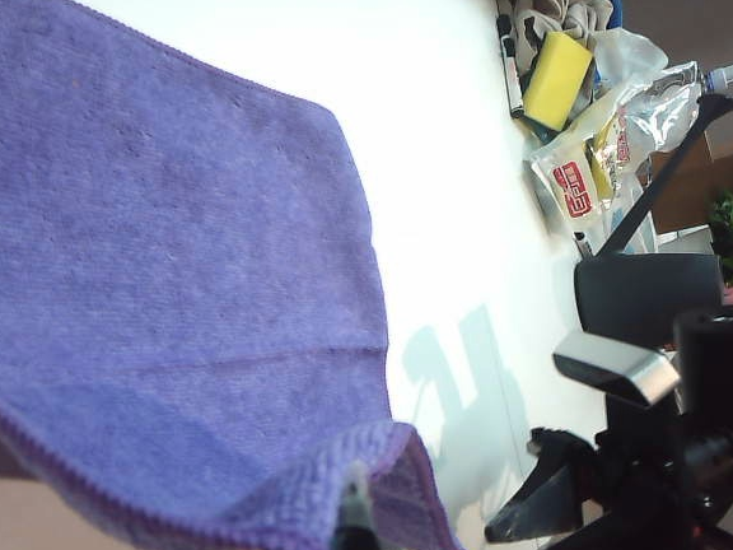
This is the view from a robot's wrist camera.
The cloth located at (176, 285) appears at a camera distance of 25.9 centimeters.
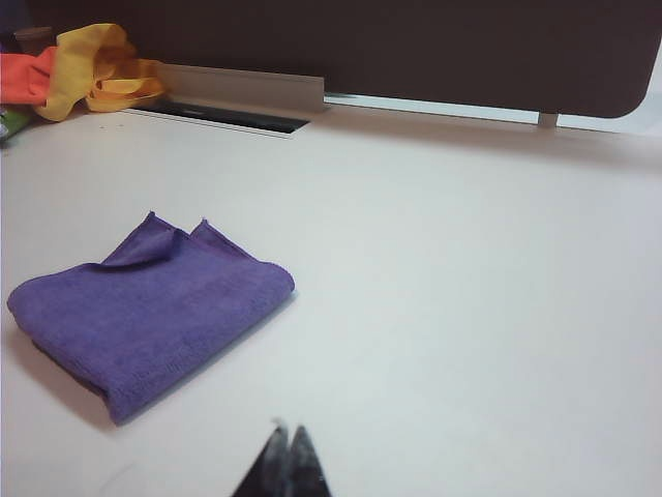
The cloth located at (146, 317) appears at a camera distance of 33.9 centimeters.
